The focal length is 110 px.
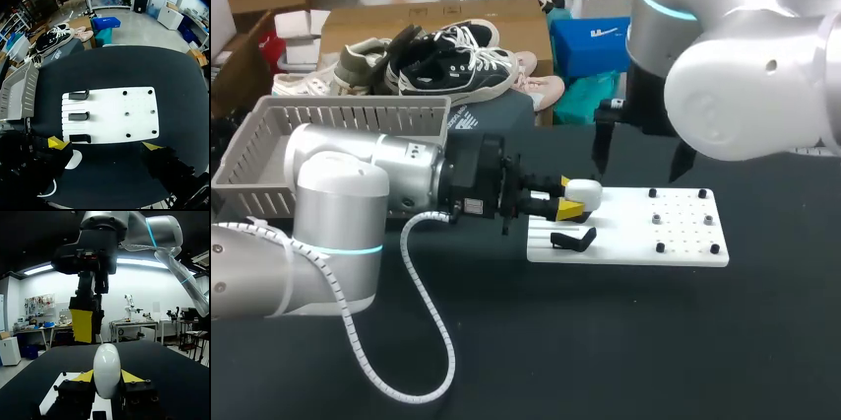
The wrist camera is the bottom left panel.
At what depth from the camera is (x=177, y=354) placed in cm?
40.6

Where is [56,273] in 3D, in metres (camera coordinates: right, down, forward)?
(-1.497, -1.373, 3.117)

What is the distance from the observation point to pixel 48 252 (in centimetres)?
255.9

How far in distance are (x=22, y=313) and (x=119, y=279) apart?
3367 millimetres

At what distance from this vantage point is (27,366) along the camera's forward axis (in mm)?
356

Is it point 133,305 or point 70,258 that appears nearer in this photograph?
point 70,258

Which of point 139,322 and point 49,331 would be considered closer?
point 139,322

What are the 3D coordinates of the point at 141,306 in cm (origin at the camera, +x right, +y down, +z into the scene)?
(107.7, -28.5, 312.2)

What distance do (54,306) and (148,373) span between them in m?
3.24

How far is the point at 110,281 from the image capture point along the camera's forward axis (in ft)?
10.35

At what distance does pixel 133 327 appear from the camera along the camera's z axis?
312.5 centimetres

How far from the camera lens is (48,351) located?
0.57m

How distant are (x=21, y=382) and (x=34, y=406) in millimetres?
197

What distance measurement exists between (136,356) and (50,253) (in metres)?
3.41

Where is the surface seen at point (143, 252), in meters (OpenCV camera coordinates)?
(1.131, -1.925, 2.806)

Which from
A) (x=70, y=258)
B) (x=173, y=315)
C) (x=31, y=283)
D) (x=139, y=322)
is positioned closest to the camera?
(x=70, y=258)

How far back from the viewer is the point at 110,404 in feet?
0.57

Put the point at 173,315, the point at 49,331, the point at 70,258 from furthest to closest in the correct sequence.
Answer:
the point at 49,331 → the point at 173,315 → the point at 70,258

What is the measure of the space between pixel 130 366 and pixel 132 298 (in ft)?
9.55

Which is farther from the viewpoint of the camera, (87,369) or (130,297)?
(130,297)

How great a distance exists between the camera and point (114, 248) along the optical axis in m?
0.14

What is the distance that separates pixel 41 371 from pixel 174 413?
43.3cm

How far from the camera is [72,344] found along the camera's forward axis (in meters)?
2.24
